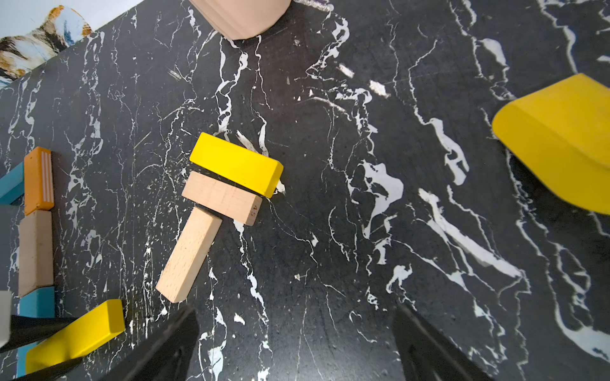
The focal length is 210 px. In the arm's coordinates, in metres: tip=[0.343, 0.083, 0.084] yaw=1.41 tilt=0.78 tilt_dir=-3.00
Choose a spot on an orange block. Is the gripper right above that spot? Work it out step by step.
Orange block: pixel (43, 189)
Where the gripper would land: (324, 290)
Offset right in the image ≈ -0.354 m
Offset up in the image ≈ 0.097 m
Image right, in the arm's axes = (cos(yaw), sin(yaw)) = (cos(1.41), sin(1.41)) = (0.160, 0.987)
Image up, in the arm's axes = (-sin(yaw), cos(yaw)) = (-0.987, 0.160)
Move = offset right × image right + offset up × image up = -0.354 × (0.160, 0.987) + 0.097 × (-0.987, 0.160) = (-0.152, -0.334) m
Goal = tip + move = (0.343, 0.083) + (-0.152, -0.334) = (0.191, -0.251) m
Distance to move = √((-0.152)² + (-0.334)²) = 0.367 m
Lined up (within 0.02 m)? 0.367 ≥ 0.02, so no
